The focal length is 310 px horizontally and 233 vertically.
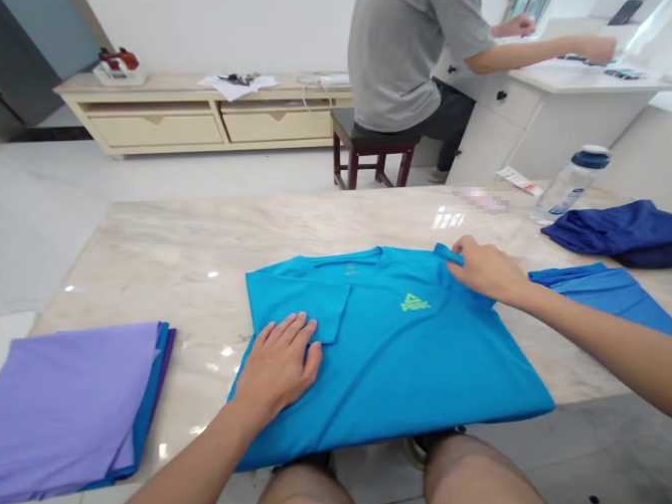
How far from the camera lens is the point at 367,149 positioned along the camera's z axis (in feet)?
4.657

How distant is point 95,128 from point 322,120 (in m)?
1.170

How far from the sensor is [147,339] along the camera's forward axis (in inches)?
18.15

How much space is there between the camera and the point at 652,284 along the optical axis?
563 mm

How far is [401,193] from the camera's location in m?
0.846

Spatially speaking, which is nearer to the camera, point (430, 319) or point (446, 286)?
point (430, 319)

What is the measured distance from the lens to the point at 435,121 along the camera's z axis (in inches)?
45.65

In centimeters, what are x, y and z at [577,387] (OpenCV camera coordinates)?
(34.8, 25.9, 41.6)

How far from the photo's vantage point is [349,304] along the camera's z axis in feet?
1.769

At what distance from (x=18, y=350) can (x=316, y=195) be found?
2.141ft

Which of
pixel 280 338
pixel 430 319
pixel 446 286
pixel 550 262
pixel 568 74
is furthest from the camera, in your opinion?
pixel 568 74

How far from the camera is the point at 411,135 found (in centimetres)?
119.3

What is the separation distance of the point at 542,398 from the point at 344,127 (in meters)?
1.296

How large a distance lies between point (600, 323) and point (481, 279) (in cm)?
14.4

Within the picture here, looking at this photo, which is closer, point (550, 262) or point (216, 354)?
point (216, 354)

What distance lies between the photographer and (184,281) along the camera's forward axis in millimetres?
595

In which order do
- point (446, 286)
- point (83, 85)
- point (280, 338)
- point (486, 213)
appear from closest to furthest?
point (280, 338) < point (446, 286) < point (486, 213) < point (83, 85)

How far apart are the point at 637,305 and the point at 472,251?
0.353 m

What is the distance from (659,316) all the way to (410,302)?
16.71 inches

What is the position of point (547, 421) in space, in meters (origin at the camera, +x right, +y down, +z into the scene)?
(0.558, 0.594, 0.763)

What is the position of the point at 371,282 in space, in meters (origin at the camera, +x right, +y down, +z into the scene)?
(0.066, 0.076, 0.581)

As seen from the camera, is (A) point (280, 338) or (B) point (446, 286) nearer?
(A) point (280, 338)

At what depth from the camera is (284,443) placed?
37.6 cm
